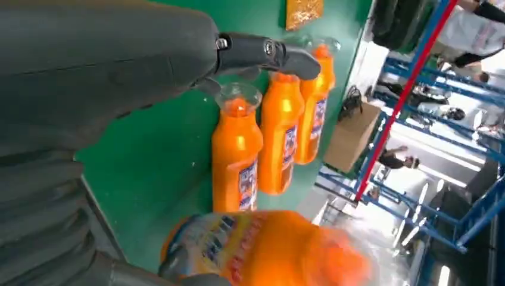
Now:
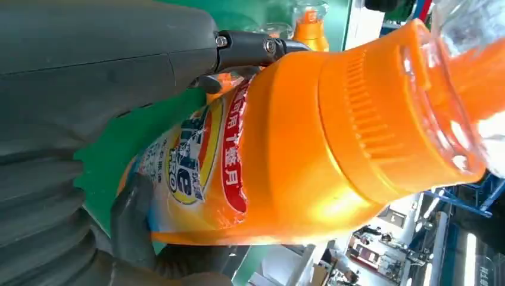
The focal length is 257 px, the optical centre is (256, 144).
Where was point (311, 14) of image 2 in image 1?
[324, 50]
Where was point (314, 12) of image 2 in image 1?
[326, 49]
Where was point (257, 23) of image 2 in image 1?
hidden
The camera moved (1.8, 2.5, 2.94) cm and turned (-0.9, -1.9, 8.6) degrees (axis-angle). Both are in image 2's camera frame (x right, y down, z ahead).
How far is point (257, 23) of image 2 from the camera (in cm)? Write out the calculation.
In image 1: hidden, so can't triangulate
Estimated depth ≈ 38.5 cm
